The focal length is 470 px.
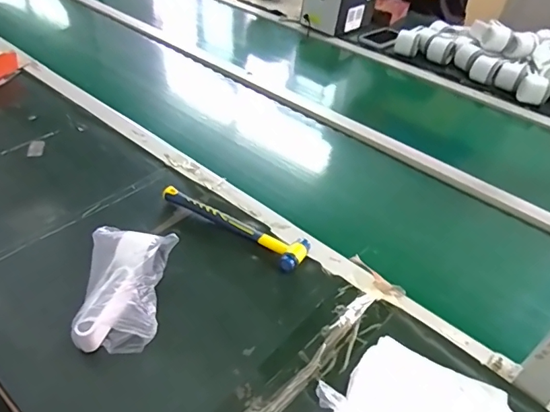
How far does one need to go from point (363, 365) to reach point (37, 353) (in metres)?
0.372

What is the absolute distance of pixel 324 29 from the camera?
133.2 cm

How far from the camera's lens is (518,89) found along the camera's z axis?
114.4 cm

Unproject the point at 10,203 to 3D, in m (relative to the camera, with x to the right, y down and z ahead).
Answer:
(-0.414, -0.003, 0.700)

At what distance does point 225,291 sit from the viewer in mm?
609

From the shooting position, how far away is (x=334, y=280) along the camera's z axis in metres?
0.656

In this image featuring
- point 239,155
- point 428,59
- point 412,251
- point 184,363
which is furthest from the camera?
point 428,59

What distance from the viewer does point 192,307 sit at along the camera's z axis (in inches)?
23.12

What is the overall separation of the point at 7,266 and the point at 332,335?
446 millimetres

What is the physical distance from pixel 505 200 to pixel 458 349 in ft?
1.195

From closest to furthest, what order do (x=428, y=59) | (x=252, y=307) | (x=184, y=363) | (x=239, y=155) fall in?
1. (x=184, y=363)
2. (x=252, y=307)
3. (x=239, y=155)
4. (x=428, y=59)

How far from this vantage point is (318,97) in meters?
1.823

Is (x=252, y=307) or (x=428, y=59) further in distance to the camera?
(x=428, y=59)

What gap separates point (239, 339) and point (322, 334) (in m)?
0.103

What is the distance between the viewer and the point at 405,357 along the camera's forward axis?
0.499 meters

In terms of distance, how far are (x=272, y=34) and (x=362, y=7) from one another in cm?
89.2

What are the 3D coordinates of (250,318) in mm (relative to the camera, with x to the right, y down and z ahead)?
(-33, 144, 588)

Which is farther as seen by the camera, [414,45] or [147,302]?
[414,45]

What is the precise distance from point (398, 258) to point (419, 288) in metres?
0.058

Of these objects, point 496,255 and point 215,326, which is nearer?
point 215,326

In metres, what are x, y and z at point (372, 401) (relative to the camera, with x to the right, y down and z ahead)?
(0.097, 0.198, 0.471)

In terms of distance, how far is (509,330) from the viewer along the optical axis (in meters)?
0.662

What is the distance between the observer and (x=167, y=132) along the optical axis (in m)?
0.989
